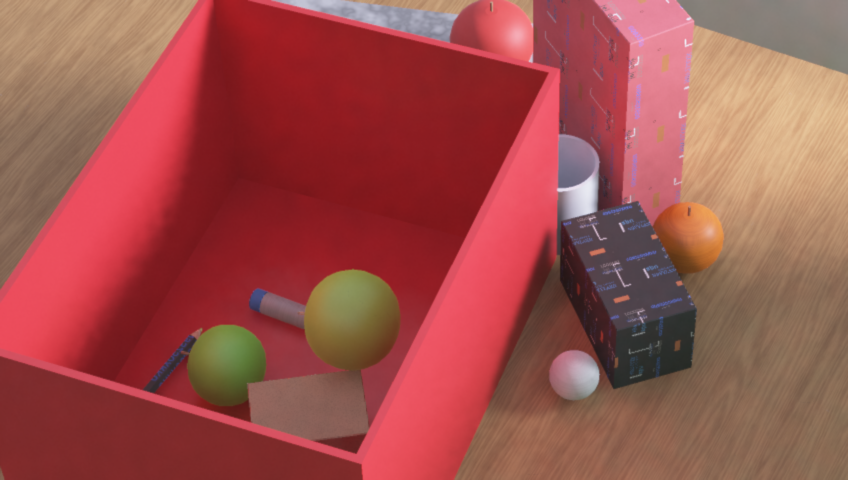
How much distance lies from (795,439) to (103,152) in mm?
582

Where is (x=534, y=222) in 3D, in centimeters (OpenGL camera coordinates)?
(8.8, 1.4, -169.7)

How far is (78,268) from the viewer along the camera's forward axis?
1613 mm

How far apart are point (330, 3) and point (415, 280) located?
36.6 cm

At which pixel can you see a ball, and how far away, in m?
(574, 375), 1.679 m

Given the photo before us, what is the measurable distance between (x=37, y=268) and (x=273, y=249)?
0.316 m

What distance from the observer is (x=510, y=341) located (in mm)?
1724

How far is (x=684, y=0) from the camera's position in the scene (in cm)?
221.9

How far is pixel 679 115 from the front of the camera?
1.741 meters

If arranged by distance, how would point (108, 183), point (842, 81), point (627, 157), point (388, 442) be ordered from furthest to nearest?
point (842, 81) → point (627, 157) → point (108, 183) → point (388, 442)

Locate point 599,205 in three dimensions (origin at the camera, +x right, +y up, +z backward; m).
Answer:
(0.151, 0.030, -1.836)

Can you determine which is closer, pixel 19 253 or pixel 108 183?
pixel 108 183

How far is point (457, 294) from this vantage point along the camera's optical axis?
1.524 metres

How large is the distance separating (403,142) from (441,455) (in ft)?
0.969

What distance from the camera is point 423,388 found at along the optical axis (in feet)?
4.923

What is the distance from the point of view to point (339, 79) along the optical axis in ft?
5.707

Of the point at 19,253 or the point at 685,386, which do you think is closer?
the point at 685,386

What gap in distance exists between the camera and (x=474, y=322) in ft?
5.226
